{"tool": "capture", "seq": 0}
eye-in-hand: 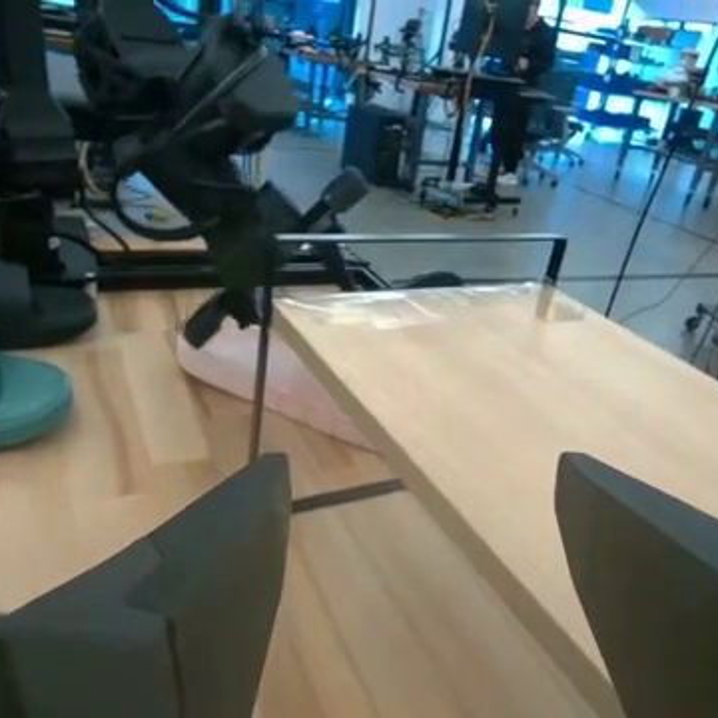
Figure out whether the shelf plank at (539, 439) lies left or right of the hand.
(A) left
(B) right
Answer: B
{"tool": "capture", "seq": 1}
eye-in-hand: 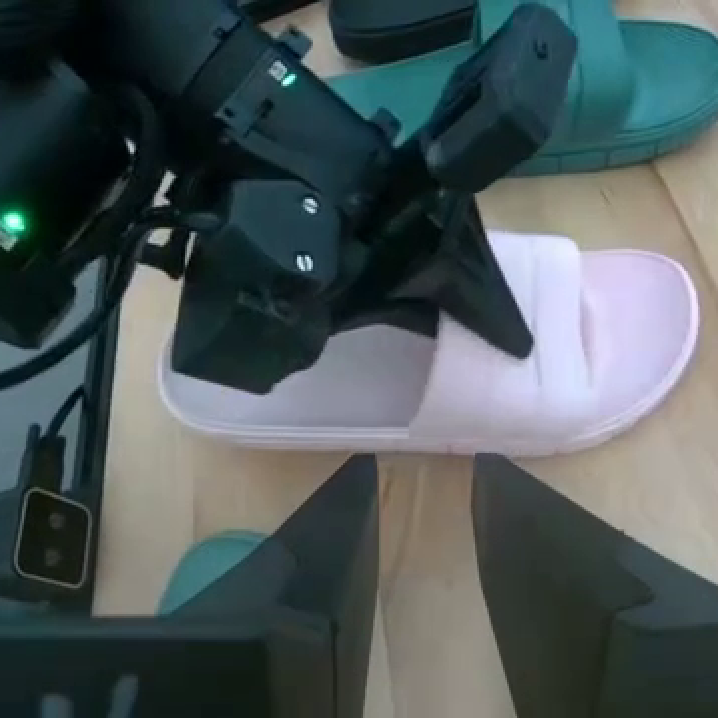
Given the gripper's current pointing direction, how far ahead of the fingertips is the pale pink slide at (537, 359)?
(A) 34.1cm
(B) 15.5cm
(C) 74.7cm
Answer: B
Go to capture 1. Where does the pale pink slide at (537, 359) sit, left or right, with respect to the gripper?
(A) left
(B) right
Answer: B
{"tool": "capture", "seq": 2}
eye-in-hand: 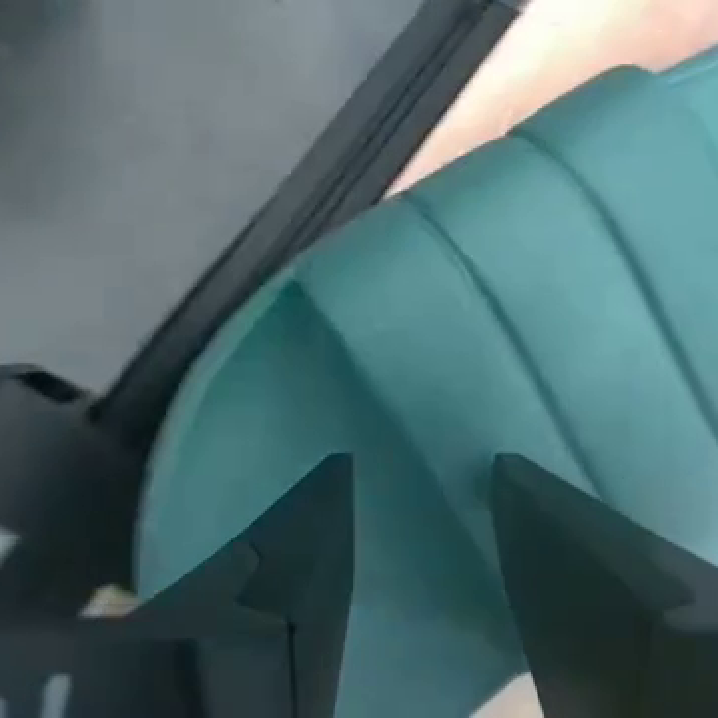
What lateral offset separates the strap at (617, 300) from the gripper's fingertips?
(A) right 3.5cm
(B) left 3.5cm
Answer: A
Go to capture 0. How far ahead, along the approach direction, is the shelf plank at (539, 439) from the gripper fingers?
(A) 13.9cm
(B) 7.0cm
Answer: A
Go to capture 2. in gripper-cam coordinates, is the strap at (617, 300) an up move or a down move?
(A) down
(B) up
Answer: B
